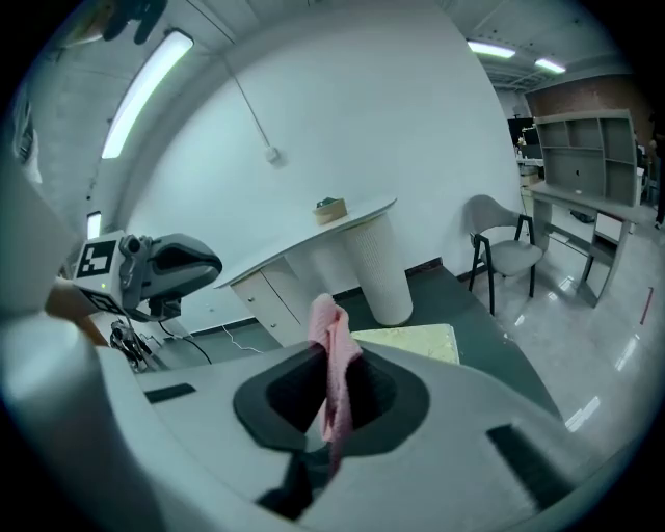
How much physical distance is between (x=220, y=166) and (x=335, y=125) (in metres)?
0.969

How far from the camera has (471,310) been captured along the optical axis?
764 mm

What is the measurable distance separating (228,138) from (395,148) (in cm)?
129.3

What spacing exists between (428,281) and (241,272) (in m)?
1.330

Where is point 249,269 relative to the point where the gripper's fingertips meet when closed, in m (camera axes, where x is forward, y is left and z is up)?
(0.618, 0.421, 0.009)

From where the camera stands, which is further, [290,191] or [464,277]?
[464,277]

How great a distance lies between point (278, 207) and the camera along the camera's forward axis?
44.81 inches

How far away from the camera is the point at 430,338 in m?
0.388

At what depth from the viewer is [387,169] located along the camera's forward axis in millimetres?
986

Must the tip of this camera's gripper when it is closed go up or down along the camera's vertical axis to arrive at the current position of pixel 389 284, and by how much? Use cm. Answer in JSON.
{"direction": "down", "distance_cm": 7.6}

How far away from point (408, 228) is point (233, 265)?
5.356ft

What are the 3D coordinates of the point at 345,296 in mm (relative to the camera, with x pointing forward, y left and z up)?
(1455, -97, -340)

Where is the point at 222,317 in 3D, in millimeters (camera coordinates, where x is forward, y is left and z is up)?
(1755, 1500, -756)

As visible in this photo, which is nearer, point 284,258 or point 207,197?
point 284,258

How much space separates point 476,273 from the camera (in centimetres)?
128.1

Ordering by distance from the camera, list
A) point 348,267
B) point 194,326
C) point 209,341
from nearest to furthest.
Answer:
point 348,267 < point 209,341 < point 194,326

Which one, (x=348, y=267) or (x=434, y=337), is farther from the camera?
(x=348, y=267)

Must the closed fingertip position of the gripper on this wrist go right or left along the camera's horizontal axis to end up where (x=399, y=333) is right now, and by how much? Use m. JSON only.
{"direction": "right", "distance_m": 0.216}

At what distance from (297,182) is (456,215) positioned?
1288mm

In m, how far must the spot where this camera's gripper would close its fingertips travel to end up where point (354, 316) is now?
1.200

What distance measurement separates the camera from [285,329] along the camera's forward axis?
3.144 feet

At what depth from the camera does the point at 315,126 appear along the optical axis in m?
0.885

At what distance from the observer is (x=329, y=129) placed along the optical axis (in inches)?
35.13

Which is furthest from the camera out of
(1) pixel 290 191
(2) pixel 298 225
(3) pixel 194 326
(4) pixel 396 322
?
(3) pixel 194 326

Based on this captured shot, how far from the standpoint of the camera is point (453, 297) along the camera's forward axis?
916mm

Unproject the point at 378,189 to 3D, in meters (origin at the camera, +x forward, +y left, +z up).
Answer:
(1.048, -0.314, 0.515)

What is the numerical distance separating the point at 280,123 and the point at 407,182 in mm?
1028
